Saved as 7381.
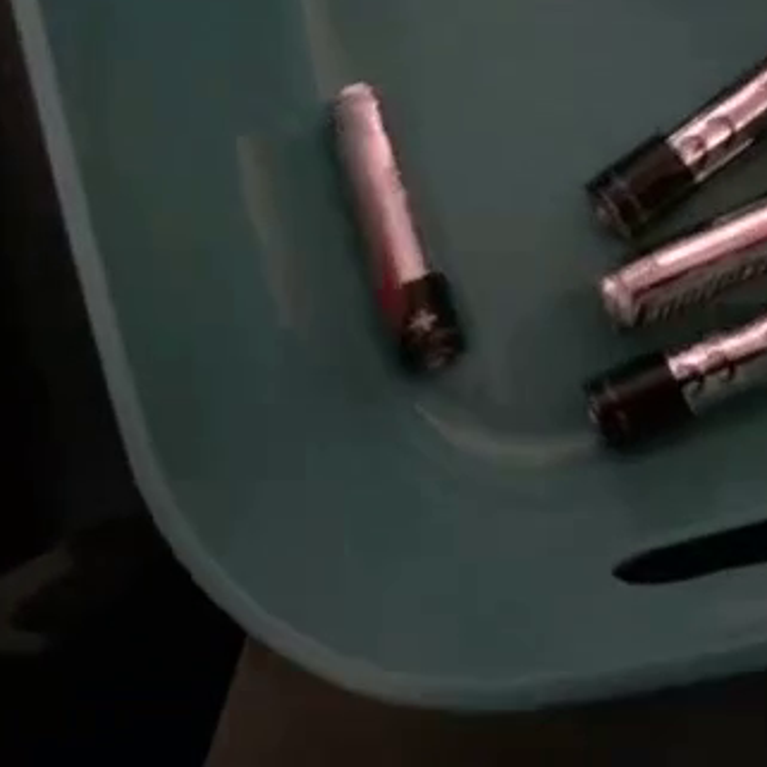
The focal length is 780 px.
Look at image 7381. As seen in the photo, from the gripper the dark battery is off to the right.
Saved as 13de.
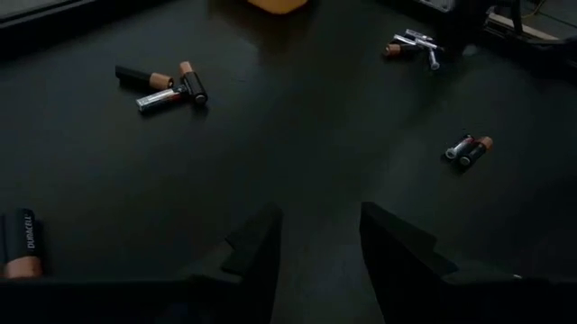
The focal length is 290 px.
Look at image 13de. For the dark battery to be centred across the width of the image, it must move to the right.
